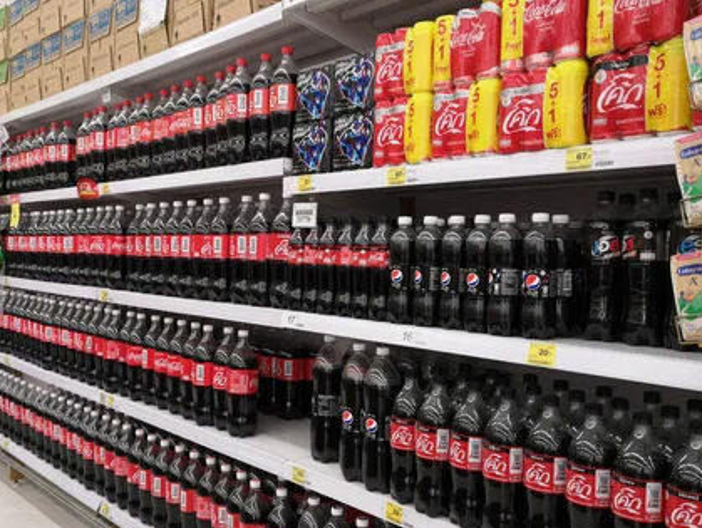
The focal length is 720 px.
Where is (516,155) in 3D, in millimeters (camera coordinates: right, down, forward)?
(372, -245, 1667)

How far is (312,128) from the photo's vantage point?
7.41 feet

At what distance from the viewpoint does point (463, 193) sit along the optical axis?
8.16 ft

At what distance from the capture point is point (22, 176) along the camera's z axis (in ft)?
13.4

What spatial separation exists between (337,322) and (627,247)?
2.76 feet

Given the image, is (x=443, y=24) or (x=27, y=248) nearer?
(x=443, y=24)

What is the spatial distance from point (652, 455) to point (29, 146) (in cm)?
368

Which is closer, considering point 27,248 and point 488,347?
point 488,347

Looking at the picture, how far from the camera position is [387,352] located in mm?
2094

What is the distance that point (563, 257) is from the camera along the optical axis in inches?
66.9

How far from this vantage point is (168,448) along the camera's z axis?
294 cm

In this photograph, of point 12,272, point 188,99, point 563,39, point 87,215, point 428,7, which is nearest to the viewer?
point 563,39

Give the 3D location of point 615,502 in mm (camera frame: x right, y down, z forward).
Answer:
(541, 488, 1508)

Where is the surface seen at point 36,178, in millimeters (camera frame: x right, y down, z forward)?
(-1754, -476, 3926)

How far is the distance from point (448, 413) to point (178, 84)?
79.3 inches

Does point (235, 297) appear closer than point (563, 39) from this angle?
No

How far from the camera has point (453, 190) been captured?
2.47 m

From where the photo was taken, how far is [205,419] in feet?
8.89

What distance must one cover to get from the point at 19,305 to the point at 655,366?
3.70m

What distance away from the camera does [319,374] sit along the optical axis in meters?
2.29

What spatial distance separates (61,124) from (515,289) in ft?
11.3

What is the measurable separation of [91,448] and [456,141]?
2466mm

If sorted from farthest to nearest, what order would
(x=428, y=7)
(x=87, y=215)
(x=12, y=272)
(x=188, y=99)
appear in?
(x=12, y=272), (x=87, y=215), (x=188, y=99), (x=428, y=7)
